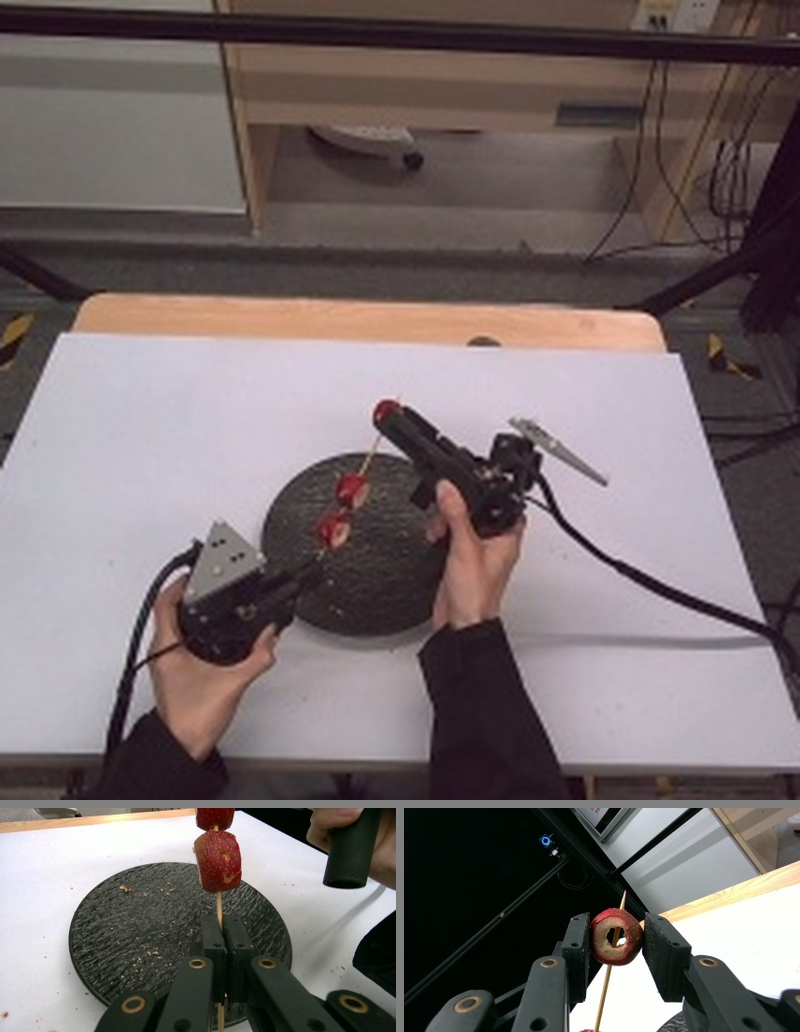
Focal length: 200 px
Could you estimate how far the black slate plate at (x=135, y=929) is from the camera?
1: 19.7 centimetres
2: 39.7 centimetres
1
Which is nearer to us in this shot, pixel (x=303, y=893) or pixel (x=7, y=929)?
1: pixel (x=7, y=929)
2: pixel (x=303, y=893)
1
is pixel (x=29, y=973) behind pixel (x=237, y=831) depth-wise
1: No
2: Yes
1
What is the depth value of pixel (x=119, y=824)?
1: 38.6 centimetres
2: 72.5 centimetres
1
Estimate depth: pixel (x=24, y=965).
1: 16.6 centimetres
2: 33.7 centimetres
1
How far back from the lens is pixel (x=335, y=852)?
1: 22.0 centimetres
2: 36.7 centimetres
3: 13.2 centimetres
3
